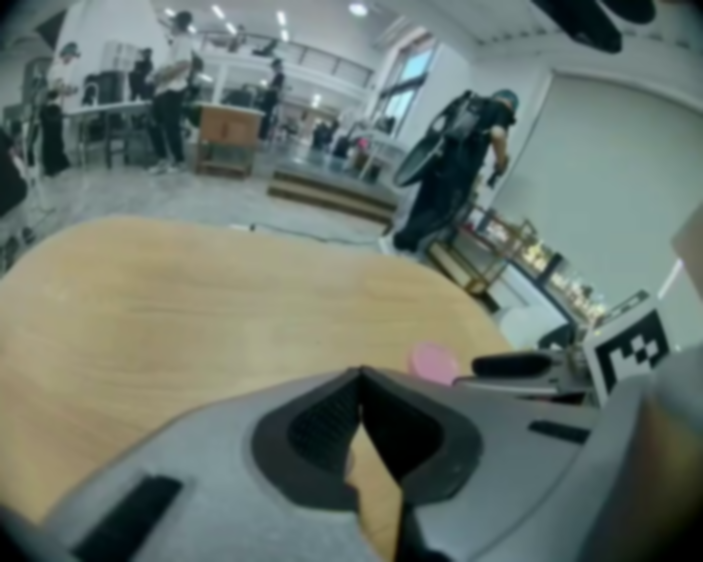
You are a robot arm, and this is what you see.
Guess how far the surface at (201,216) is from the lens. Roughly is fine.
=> Roughly 1.0 m.
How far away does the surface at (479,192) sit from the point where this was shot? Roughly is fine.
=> Roughly 1.6 m.
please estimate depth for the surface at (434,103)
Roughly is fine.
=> Roughly 2.1 m.
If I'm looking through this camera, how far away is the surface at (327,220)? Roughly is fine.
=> Roughly 1.7 m.
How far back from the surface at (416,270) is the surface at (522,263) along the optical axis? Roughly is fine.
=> Roughly 0.9 m.
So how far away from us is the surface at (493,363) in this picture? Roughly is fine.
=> Roughly 0.2 m.
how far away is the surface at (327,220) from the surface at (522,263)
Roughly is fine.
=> Roughly 1.9 m.
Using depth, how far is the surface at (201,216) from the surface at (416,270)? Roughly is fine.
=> Roughly 1.4 m.
